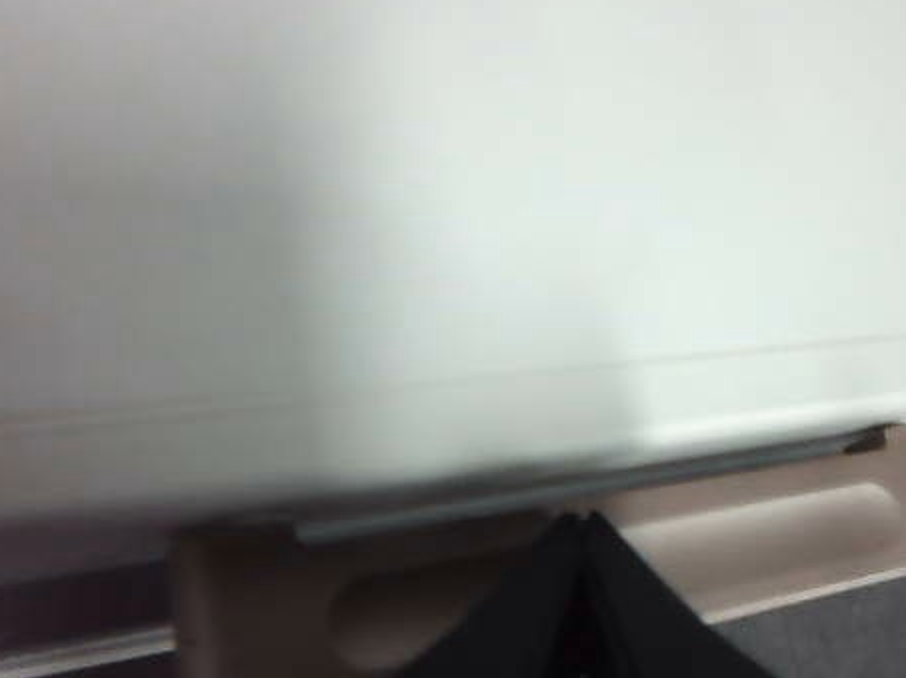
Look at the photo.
**Tell me if the handle near (787, 539) is further right than the fingers. (Y/N)**
Y

**What's the distance from my viewpoint to the handle near (787, 539) (inches)? Digits only.**
6

